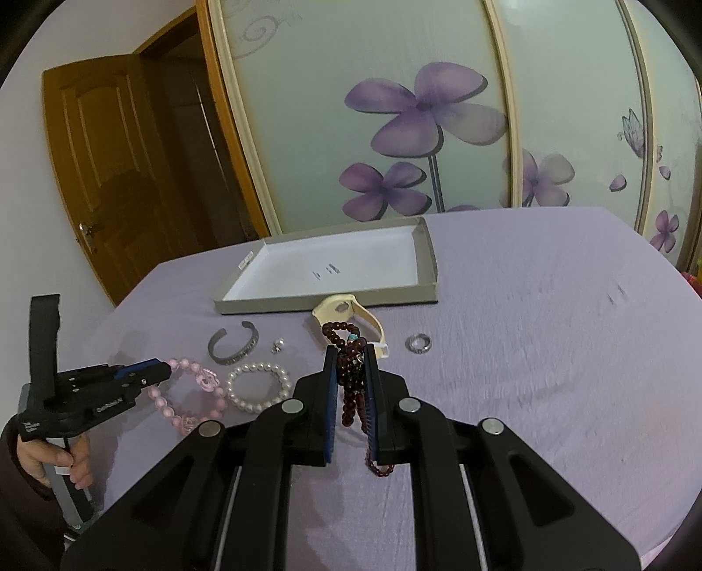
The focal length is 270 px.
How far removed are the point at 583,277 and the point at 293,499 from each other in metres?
0.402

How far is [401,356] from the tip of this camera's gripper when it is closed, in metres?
0.127

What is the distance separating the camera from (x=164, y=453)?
18.3 cm

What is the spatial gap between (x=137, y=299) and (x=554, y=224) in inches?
34.92

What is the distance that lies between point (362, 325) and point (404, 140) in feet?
2.094

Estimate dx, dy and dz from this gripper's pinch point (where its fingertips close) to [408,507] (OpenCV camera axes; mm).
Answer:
(37, 111, 3)

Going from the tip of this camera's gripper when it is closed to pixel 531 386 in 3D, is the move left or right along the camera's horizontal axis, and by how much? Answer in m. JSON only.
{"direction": "right", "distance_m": 0.151}

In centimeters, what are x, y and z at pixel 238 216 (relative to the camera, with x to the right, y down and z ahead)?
(-111.0, -67.6, 245.1)

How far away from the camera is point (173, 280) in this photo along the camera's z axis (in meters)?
0.512

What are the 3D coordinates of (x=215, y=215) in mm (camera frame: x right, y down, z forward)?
(-1149, -595, 2051)

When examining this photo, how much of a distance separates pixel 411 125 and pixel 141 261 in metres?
1.513

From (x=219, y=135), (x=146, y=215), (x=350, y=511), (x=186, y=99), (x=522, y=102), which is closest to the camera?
(x=350, y=511)

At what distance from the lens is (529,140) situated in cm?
64.2

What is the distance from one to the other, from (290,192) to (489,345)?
77.8 cm

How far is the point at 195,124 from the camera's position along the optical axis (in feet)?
5.743

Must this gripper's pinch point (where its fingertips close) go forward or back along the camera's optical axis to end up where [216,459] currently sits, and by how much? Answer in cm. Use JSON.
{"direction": "back", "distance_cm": 7.8}

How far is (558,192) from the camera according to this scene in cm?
72.6

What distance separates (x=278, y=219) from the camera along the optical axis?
2.943ft

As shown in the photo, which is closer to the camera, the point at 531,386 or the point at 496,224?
the point at 531,386

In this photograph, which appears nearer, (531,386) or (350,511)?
(350,511)

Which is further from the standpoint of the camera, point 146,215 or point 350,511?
point 146,215

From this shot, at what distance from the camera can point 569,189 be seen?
0.710 m

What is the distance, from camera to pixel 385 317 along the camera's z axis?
0.291 meters

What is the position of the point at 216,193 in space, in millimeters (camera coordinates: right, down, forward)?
(-1187, -810, 2083)

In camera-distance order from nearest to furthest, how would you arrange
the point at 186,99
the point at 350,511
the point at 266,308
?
the point at 350,511
the point at 266,308
the point at 186,99

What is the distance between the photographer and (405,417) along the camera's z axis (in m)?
0.069

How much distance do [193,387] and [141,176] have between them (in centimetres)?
161.2
